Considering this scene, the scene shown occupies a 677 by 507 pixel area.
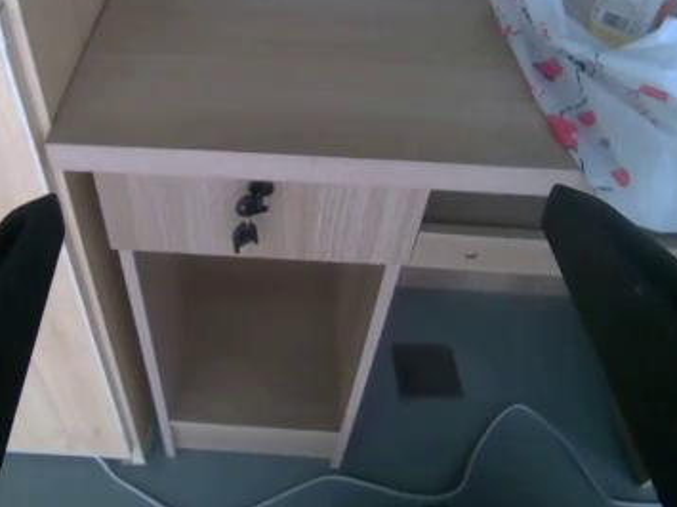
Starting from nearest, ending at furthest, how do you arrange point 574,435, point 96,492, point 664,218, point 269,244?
point 664,218, point 269,244, point 96,492, point 574,435

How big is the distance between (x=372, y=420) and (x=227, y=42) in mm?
712

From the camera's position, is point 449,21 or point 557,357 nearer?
point 449,21

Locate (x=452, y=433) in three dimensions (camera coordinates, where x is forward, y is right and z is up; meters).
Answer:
(1.082, 0.185, -0.302)

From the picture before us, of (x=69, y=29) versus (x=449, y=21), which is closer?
(x=69, y=29)

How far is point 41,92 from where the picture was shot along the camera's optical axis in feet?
1.470

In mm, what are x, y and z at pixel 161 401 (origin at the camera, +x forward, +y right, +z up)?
(843, -248, -208)

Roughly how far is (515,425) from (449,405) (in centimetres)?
11.2

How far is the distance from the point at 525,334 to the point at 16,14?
1.041 meters

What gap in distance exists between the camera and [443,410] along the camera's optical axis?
1104mm

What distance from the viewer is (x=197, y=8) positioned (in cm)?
61.0

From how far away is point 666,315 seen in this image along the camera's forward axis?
0.100 metres

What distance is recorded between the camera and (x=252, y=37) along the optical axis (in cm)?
58.7

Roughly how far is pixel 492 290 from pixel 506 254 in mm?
679

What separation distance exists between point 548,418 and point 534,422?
25 mm

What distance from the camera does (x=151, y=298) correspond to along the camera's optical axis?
704mm

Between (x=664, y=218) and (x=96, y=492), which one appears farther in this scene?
(x=96, y=492)

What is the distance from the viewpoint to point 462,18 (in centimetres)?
64.8

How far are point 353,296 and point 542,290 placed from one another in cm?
58.7

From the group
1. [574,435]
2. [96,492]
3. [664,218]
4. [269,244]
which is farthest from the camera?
[574,435]

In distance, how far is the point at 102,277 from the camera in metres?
0.633

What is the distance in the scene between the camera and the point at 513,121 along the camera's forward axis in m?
0.551

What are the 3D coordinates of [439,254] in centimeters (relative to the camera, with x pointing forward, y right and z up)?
(60.9, 9.2, -0.2)
